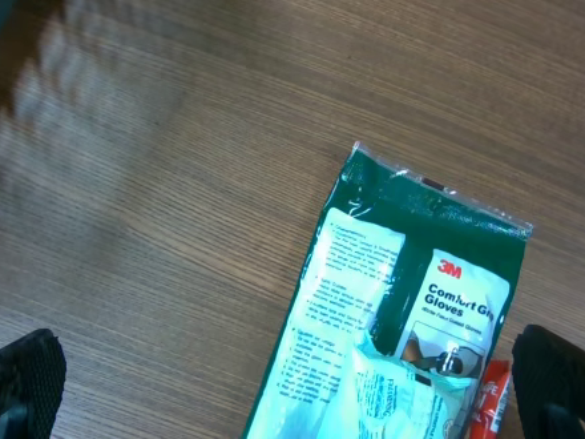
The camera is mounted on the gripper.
- nearest to tool tip (the red packet at (491, 403) vs the pale green packet at (396, 401)): the pale green packet
